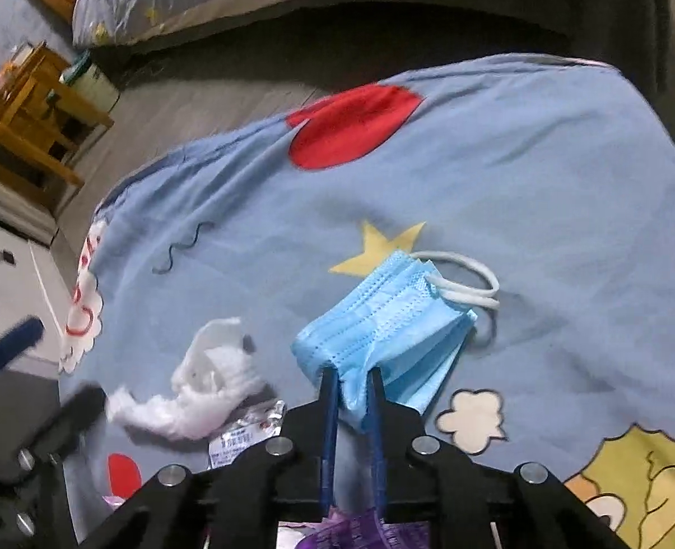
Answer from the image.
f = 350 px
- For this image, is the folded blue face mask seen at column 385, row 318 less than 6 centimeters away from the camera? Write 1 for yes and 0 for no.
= 0
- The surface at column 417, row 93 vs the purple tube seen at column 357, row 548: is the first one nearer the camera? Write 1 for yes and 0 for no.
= 0
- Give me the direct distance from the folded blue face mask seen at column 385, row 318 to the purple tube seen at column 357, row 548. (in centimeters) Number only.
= 9.7
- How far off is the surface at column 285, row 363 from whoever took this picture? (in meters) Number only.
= 0.177
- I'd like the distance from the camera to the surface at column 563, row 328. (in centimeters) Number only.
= 13.2
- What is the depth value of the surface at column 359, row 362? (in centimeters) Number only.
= 13.1
